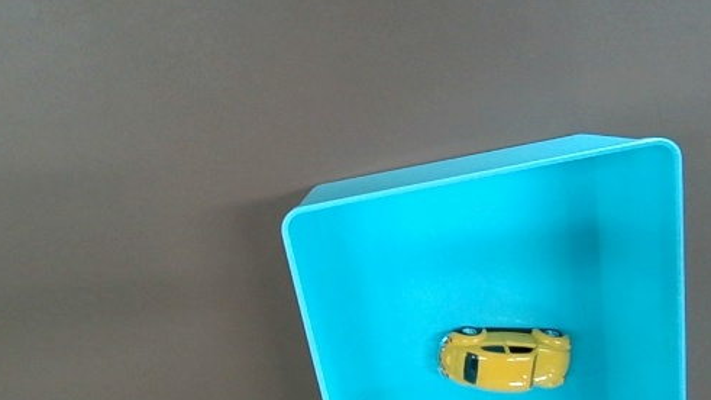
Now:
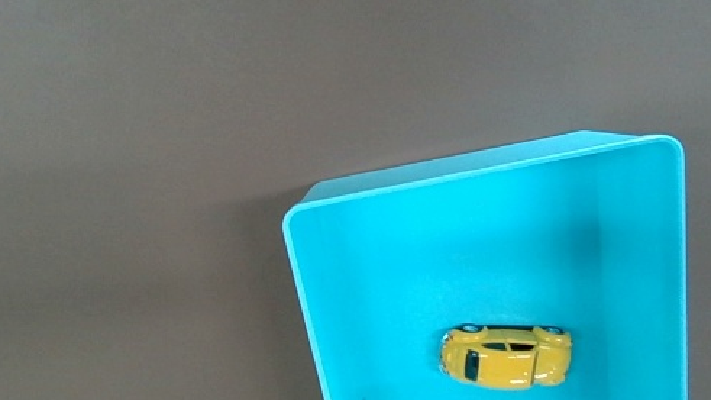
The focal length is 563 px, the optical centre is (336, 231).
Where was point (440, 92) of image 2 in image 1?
[439, 95]
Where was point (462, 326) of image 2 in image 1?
[461, 329]
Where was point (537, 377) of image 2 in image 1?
[537, 380]
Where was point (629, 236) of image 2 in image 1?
[627, 239]
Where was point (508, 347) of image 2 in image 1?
[507, 349]
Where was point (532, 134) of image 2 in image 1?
[530, 137]
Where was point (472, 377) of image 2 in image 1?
[471, 380]
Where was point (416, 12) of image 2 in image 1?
[415, 16]
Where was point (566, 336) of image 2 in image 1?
[565, 339]
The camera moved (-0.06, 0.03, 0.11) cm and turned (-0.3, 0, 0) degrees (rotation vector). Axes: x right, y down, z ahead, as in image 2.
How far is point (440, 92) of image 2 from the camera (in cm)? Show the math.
Match in image 1: (439, 95)
Lens distortion: small
With the camera's turn undone = (439, 95) rotated by (0.3, 0, 0) degrees = (439, 92)
Parallax in x = 439 − 440 = -1 px, too small to triangulate
Depth by eye ≈ 41.3 cm
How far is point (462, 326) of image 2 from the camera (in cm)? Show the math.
Match in image 1: (461, 329)
Lens distortion: small
With the camera's turn undone = (461, 329) rotated by (0.3, 0, 0) degrees = (461, 326)
Parallax in x = 461 − 462 = -1 px, too small to triangulate
Depth by eye ≈ 46.8 cm
